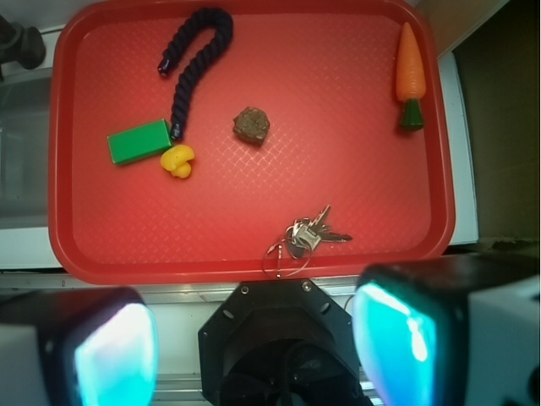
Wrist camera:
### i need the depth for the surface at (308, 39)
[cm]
32.0

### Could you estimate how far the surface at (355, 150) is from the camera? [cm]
31.6

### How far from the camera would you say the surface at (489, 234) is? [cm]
31.0

